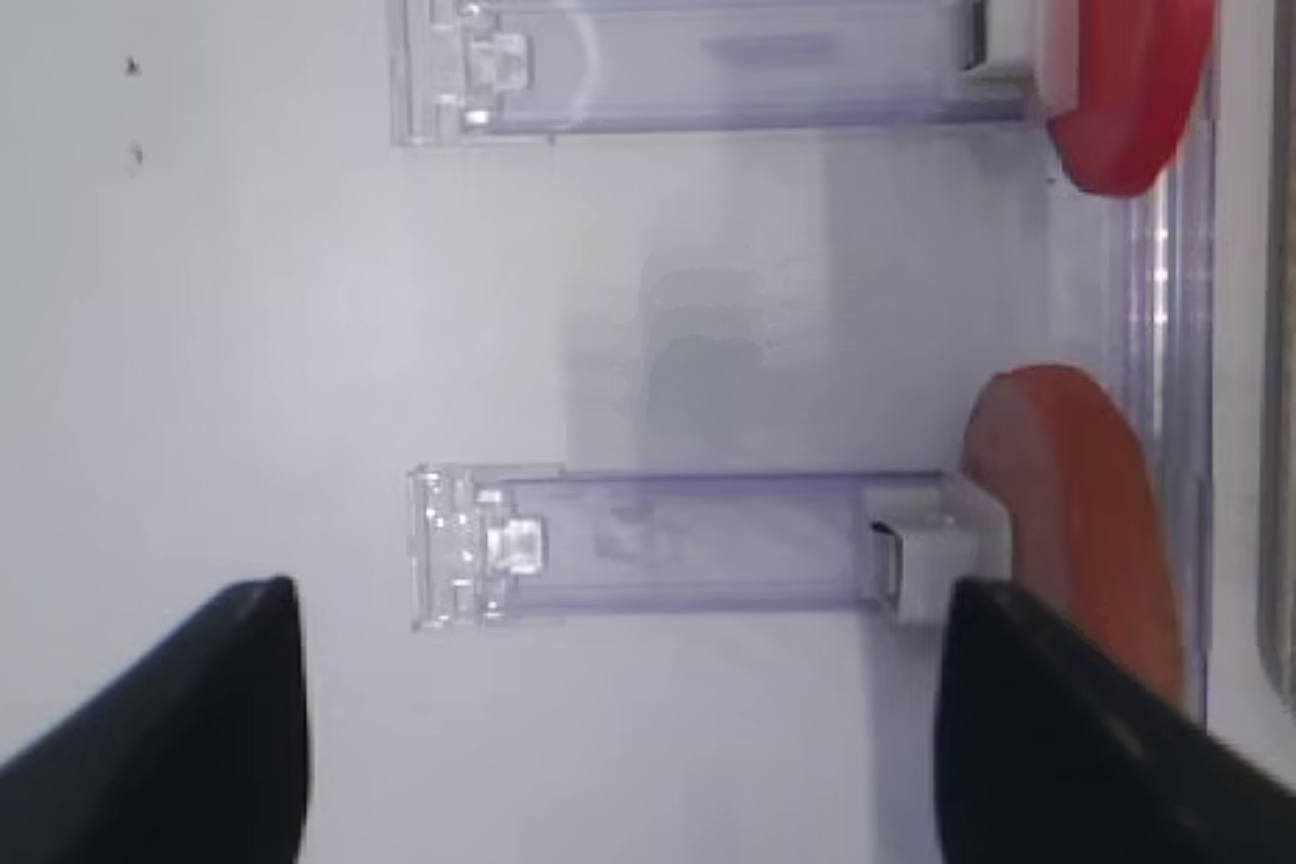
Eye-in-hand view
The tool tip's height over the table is 20.5 cm.
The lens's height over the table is 32.3 cm.
